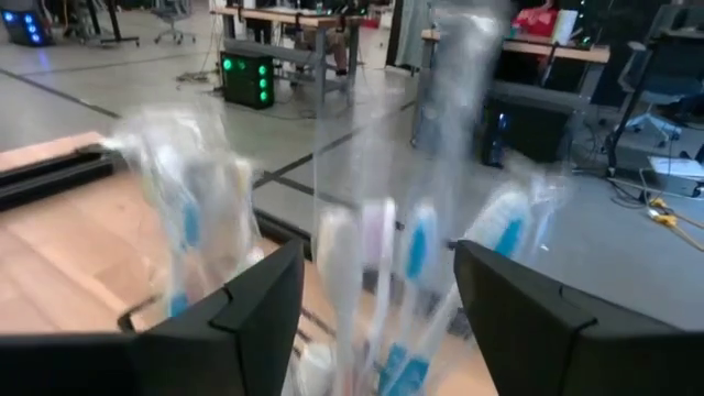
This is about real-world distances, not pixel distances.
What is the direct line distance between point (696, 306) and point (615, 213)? about 728 millimeters
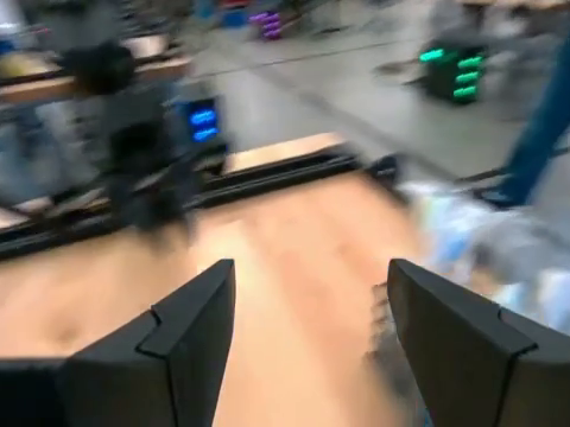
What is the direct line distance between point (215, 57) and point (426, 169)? about 4057 millimeters
